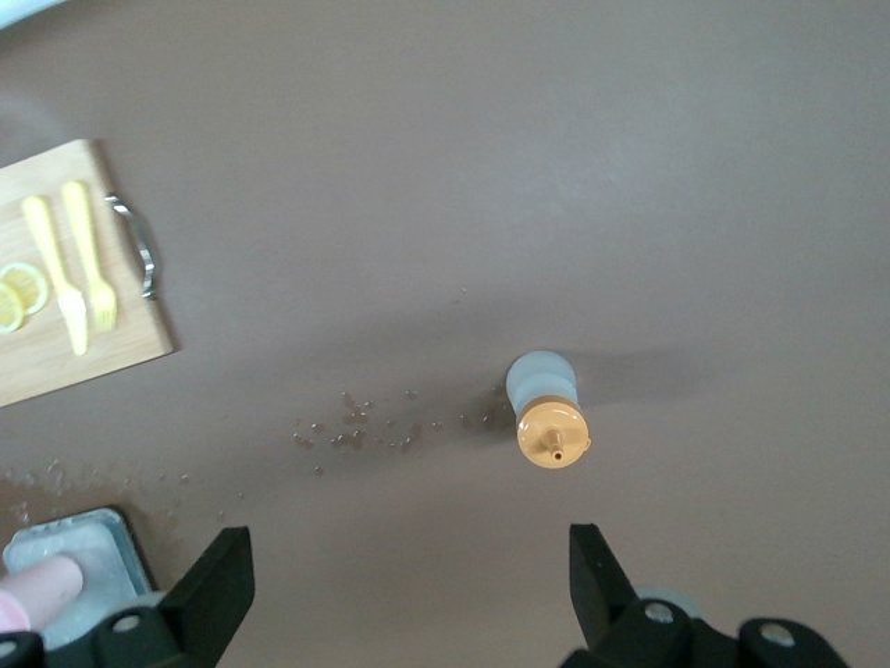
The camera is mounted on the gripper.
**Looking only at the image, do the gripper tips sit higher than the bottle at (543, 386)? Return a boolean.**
False

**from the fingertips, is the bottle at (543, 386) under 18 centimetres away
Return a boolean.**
False

